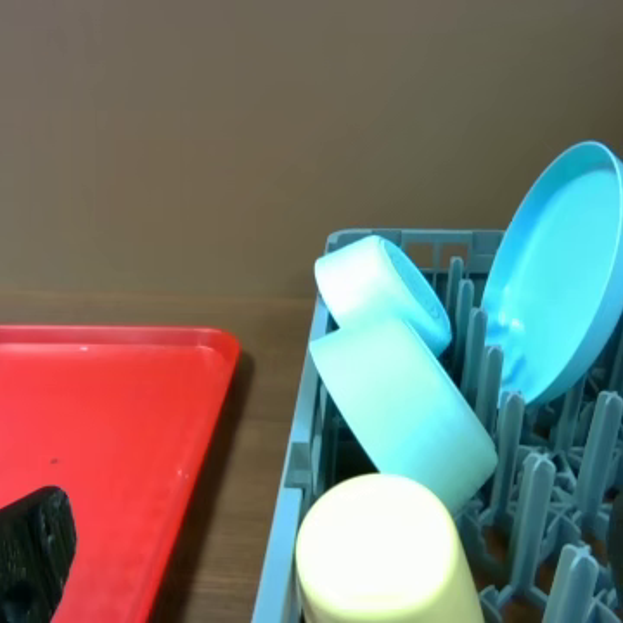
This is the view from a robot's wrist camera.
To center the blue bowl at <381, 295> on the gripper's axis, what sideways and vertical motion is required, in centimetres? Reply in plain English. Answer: The alignment correction needed for the blue bowl at <381, 295> in the gripper's frame is 2.4 cm right and 6.9 cm down.
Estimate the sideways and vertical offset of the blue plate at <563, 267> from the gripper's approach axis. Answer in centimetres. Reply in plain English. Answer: In gripper coordinates, pointing the fingers straight at the blue plate at <563, 267> calls for a shift of 16.2 cm right and 7.2 cm down.
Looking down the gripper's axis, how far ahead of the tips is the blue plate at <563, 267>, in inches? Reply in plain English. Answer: To be level with the blue plate at <563, 267>, the gripper must still advance 12.6 in.
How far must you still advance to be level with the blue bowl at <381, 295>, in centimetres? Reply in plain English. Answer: The approach-axis offset between the TCP and the blue bowl at <381, 295> is 25.8 cm.
